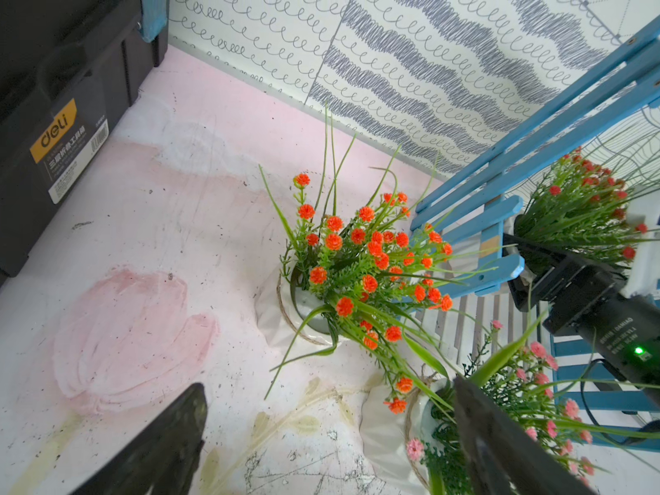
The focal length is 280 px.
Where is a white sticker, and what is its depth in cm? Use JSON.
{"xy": [62, 184], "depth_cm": 22.3}
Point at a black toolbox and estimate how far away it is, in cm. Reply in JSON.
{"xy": [46, 67], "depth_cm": 16.7}
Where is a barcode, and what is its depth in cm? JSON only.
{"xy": [101, 135], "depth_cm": 25.6}
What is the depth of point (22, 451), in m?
0.176
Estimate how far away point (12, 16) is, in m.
0.142
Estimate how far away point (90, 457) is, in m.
0.188
